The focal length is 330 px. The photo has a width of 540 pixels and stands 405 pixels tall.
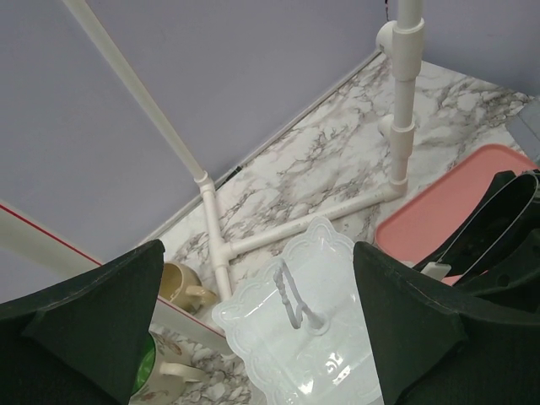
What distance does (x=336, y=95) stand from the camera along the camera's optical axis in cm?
82.8

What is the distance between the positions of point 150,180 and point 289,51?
1.338ft

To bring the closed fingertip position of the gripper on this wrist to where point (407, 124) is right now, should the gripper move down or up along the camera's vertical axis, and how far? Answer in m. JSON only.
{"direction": "up", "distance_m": 0.138}

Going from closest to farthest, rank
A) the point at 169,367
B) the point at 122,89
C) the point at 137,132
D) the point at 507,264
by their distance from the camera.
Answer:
the point at 507,264
the point at 169,367
the point at 122,89
the point at 137,132

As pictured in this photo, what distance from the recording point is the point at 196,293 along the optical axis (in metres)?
0.549

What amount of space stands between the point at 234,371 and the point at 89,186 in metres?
0.418

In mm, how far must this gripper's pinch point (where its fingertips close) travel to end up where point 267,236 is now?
485

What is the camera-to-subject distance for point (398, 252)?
0.562m

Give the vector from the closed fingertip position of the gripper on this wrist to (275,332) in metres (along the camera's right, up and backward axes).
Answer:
(0.009, -0.094, -0.148)

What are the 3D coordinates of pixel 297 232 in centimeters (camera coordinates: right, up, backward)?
(4.7, -4.9, -63.1)

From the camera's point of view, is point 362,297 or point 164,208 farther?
point 164,208

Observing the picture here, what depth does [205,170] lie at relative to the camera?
29.60 inches

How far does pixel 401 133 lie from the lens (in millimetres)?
486

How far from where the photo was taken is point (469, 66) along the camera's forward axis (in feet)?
2.505

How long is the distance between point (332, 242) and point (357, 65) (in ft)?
2.295

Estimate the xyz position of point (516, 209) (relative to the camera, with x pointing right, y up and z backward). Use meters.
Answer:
(0.167, -0.002, -0.224)

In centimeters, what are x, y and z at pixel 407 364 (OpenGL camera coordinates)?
(3.7, -4.4, -9.1)

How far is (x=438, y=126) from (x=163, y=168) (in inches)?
22.79

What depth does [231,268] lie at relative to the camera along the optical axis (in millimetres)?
643

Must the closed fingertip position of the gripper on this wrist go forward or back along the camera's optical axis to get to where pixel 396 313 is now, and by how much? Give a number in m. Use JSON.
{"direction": "back", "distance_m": 0.050}

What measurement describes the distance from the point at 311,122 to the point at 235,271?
0.402 metres

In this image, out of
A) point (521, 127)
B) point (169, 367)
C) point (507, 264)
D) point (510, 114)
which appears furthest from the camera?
point (510, 114)

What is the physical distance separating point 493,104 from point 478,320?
779mm

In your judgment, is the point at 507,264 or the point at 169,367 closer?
the point at 507,264

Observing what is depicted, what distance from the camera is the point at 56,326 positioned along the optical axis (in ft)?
0.246

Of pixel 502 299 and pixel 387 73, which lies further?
pixel 387 73

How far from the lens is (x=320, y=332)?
287 millimetres
